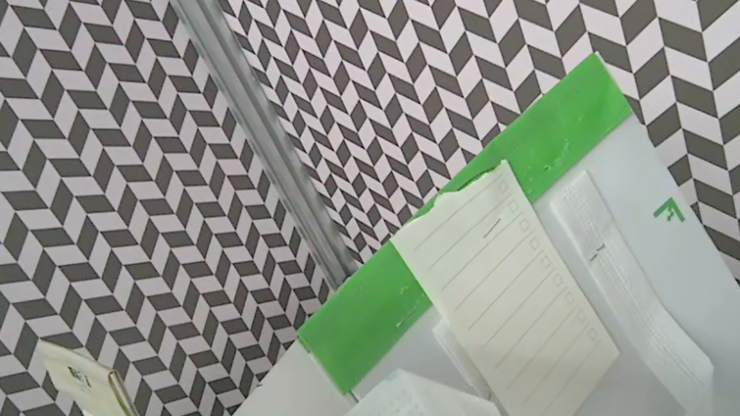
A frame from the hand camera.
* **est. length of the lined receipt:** 4.4 inches.
